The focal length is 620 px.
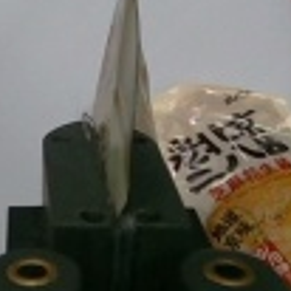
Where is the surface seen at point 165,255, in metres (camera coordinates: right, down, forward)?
(0.002, 0.015, 0.083)

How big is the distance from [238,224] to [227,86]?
3.90 inches

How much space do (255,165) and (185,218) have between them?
242 mm

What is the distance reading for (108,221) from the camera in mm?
85

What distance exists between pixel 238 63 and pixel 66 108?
107 millimetres

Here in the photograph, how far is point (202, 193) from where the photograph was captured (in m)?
0.32

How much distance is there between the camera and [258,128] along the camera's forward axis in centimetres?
34.5

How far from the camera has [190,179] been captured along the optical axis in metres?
0.33

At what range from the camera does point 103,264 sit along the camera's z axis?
0.272 ft

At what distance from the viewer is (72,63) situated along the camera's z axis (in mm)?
373

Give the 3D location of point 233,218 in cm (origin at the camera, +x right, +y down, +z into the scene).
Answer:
(4.0, 3.5, 30.4)

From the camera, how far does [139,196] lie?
90 millimetres

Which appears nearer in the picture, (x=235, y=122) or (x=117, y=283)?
(x=117, y=283)

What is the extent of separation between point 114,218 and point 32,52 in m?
0.31

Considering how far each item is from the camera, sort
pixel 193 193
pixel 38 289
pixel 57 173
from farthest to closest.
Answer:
pixel 193 193
pixel 57 173
pixel 38 289

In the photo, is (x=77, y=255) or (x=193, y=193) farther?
(x=193, y=193)

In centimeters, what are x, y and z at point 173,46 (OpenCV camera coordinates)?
(1.6, -6.1, 38.5)

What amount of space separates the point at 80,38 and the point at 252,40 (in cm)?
10.5

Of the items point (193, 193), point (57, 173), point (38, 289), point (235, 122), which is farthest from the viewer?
point (235, 122)

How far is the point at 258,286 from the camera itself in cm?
7.4

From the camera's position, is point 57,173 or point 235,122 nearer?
point 57,173

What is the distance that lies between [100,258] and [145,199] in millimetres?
12

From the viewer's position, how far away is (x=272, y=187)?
0.31 meters
